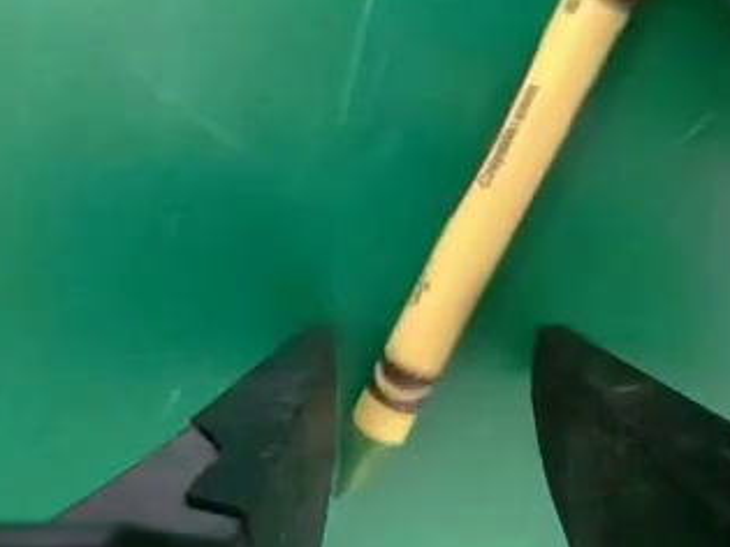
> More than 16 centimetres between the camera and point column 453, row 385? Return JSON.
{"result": false}
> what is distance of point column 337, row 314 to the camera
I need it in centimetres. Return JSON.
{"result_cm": 10.9}
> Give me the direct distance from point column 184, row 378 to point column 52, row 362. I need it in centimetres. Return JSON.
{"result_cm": 2.0}
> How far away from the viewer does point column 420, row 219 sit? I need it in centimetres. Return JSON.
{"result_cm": 10.5}
